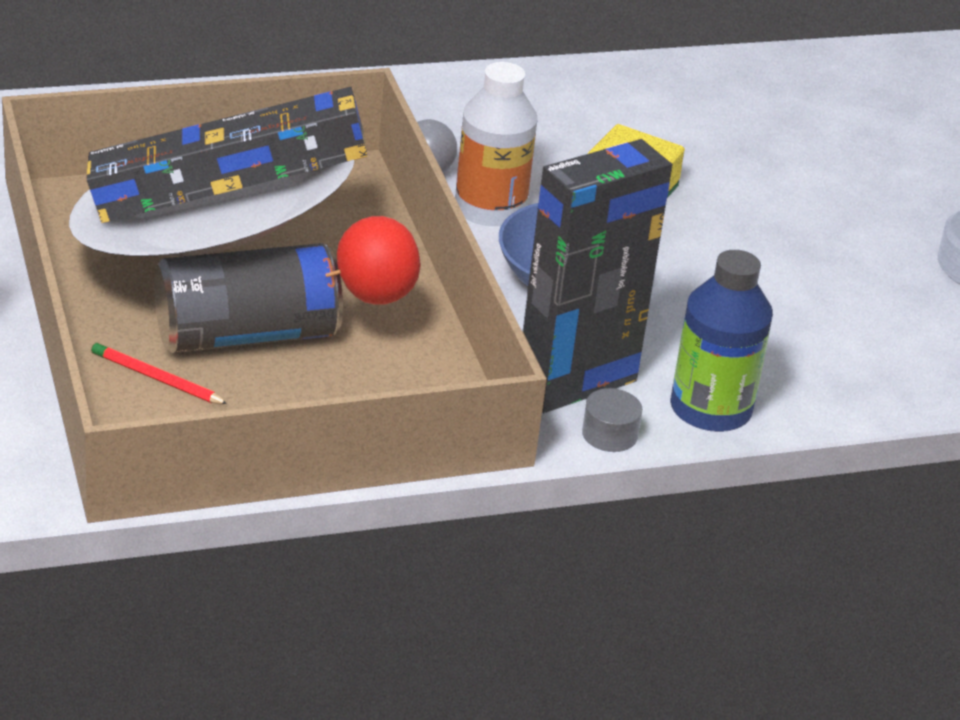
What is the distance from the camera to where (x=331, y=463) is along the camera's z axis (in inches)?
58.07

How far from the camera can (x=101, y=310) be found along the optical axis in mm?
1620

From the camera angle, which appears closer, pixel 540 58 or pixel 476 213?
pixel 476 213

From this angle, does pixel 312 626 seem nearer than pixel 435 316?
No

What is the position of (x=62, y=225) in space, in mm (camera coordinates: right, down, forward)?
(-312, -100, 1698)

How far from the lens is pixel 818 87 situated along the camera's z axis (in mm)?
1966

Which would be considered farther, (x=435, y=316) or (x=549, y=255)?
(x=435, y=316)

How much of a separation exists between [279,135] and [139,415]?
223mm

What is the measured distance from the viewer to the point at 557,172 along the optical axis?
4.854 feet

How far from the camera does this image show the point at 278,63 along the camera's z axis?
3.205m

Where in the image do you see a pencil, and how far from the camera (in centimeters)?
[156, 373], 155.7 centimeters

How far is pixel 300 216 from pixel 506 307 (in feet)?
0.845

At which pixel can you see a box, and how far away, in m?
[226, 154], 1.596 m

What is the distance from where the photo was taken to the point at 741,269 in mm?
1518

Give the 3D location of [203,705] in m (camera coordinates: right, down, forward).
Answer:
(-0.270, 0.338, 2.225)

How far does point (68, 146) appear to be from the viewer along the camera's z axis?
173.5 cm

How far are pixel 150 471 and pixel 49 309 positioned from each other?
6.34 inches

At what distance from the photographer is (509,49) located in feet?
10.807

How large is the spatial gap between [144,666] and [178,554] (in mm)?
167
